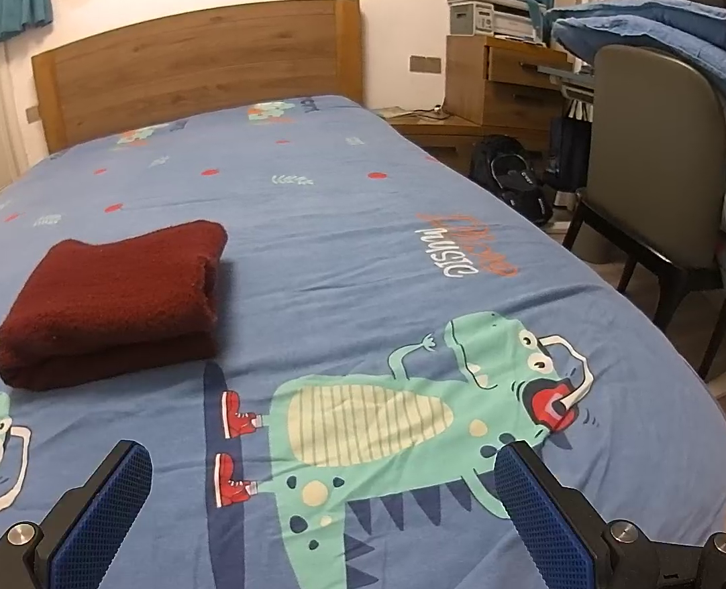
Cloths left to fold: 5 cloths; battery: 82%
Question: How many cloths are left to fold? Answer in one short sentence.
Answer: There are 5 cloths left to fold.

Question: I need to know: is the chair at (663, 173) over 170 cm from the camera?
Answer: No

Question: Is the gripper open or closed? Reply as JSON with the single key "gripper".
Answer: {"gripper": "open"}

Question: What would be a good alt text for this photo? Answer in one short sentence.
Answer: A gripper faces a bed with a blue dinosaur-print cover and a folded dark red cloth on it.

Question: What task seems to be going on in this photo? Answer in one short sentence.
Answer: The gripper seems to be handling a folded dark red cloth on a bed.

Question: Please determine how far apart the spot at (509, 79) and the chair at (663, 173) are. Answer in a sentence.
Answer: The distance of the spot at (509, 79) from the chair at (663, 173) is about 112 cm.

